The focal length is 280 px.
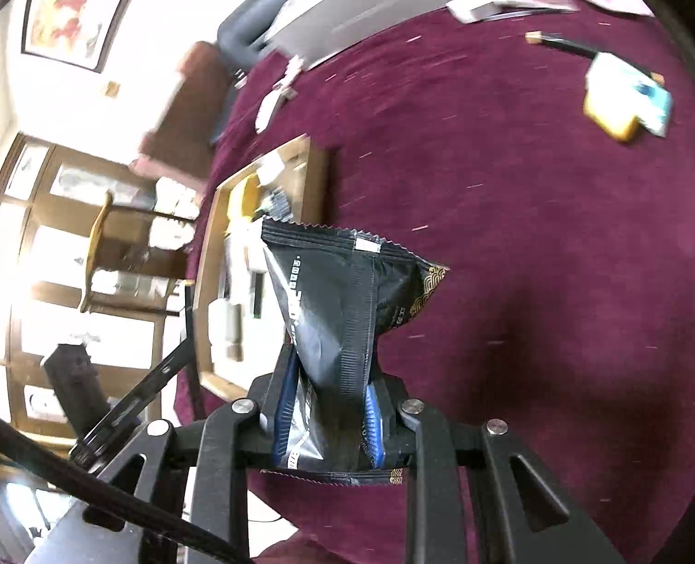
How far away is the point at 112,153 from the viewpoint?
7.221ft

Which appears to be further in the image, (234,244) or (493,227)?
(234,244)

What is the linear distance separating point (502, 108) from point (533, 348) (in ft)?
0.653

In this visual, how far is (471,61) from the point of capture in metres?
0.209

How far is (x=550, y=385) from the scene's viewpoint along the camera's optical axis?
0.467 feet

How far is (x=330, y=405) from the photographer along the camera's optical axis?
92 millimetres

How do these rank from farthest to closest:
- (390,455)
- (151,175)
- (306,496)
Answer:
1. (151,175)
2. (306,496)
3. (390,455)

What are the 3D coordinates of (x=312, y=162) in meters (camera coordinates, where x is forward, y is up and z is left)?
(0.283, 0.128, 0.036)

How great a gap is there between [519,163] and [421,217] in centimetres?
9.6

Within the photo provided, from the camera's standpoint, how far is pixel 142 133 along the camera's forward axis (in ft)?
3.406

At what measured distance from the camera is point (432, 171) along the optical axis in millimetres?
225

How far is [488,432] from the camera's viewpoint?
6.7cm

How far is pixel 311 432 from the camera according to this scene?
9.3cm

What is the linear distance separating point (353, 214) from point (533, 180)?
0.169m

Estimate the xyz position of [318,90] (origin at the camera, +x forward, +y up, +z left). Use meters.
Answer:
(0.354, 0.287, 0.039)

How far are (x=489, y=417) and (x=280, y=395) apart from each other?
155 millimetres

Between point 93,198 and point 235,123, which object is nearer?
point 235,123
